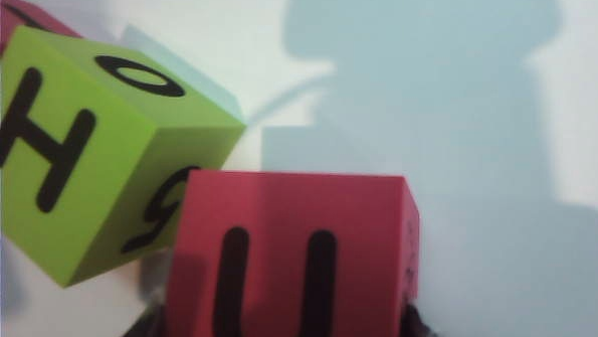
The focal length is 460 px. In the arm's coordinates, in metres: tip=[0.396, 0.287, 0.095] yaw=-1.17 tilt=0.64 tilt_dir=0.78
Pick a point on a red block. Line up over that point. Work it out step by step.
Red block: at (293, 283)
Where the gripper would land: (284, 314)
Error right in the picture ≈ 0.003 m
Error up in the picture ≈ 0.007 m
Picture right, in the arm's axes = (cos(yaw), sin(yaw)) = (cos(-1.17), sin(-1.17)) = (0.390, -0.921)
Picture up, in the arm's axes = (-sin(yaw), cos(yaw)) = (0.921, 0.390)
Move = error right · picture right + error up · picture up = 0.003 · (0.390, -0.921) + 0.007 · (0.921, 0.390) = (0.008, 0.000) m
Target = tip + move = (0.396, 0.287) + (0.008, 0.000) = (0.404, 0.287) m
Distance to move = √(0.008² + 0.000²) = 0.008 m
Lined up before moving (within 0.02 m)? 0.008 < 0.02, so yes
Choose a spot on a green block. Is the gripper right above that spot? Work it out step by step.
Green block: at (106, 132)
Where the gripper would land: (284, 314)
Error right in the picture ≈ -0.050 m
Error up in the picture ≈ 0.038 m
Picture right, in the arm's axes = (cos(yaw), sin(yaw)) = (cos(-1.17), sin(-1.17)) = (0.390, -0.921)
Picture up, in the arm's axes = (-sin(yaw), cos(yaw)) = (0.921, 0.390)
Move = error right · picture right + error up · picture up = -0.050 · (0.390, -0.921) + 0.038 · (0.921, 0.390) = (0.015, 0.061) m
Target = tip + move = (0.396, 0.287) + (0.015, 0.061) = (0.411, 0.348) m
Distance to move = √(0.015² + 0.061²) = 0.063 m
Lined up (within 0.02 m)? 0.063 ≥ 0.02, so no
